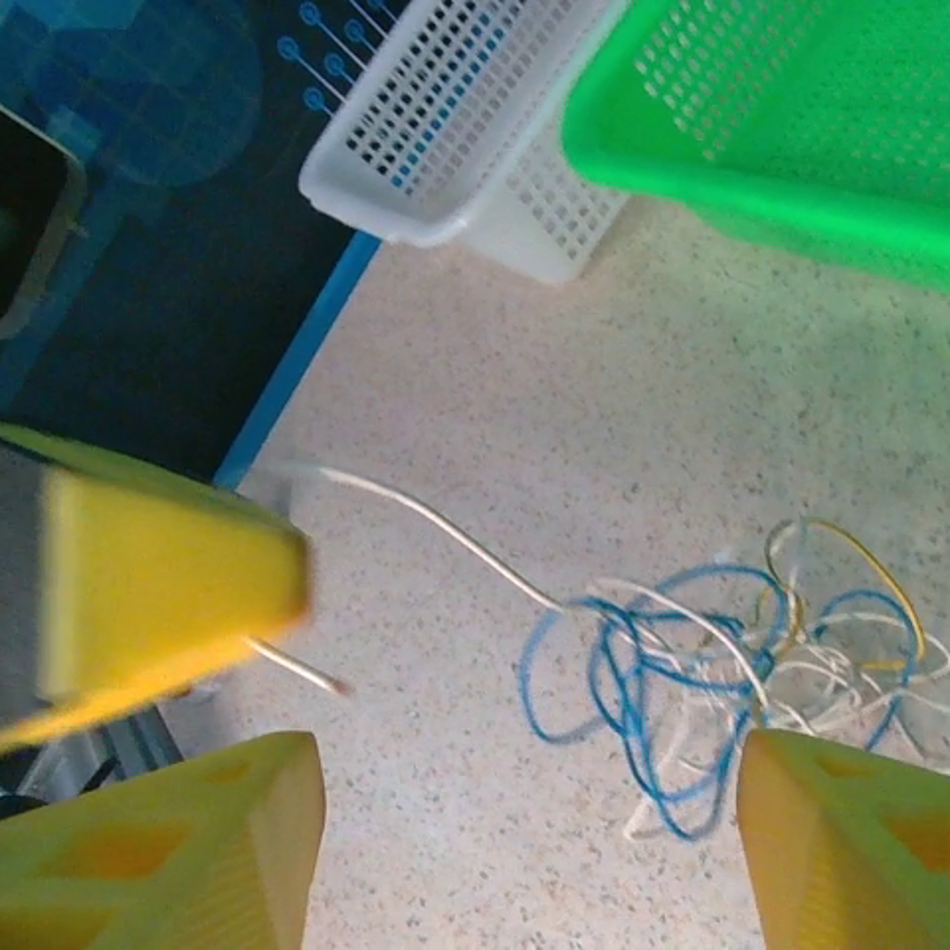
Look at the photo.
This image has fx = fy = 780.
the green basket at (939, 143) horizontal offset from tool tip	Right: 182 mm.
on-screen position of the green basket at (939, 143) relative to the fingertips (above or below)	Above.
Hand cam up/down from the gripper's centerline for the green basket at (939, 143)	Up.
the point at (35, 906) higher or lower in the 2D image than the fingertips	Lower.
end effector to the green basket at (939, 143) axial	299 mm.
